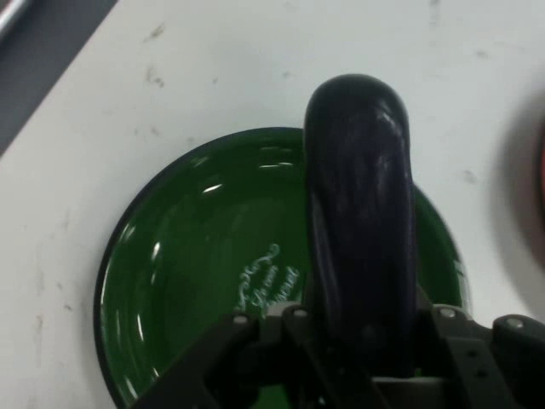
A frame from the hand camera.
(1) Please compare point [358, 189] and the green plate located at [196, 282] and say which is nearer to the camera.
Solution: point [358, 189]
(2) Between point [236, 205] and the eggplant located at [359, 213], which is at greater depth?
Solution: point [236, 205]
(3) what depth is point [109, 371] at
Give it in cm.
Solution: 29.5 cm
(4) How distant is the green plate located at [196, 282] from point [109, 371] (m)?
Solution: 0.073 m
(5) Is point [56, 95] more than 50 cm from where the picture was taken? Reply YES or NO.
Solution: NO
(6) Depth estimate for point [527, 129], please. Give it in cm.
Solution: 38.2 cm
